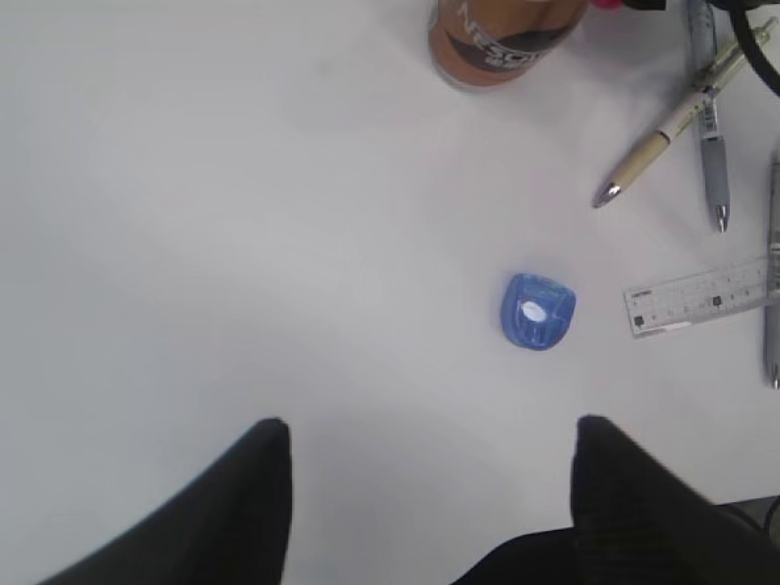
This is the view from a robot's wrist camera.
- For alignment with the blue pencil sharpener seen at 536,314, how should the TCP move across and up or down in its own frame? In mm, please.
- 58 mm to the right / 64 mm down
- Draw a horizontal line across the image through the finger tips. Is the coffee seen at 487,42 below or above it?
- above
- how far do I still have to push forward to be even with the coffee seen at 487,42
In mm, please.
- 216 mm
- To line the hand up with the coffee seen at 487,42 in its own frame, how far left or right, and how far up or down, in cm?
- 2.6 cm to the right / 7.3 cm up
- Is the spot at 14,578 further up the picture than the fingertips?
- no
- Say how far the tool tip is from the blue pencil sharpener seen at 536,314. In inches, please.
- 9.4 in
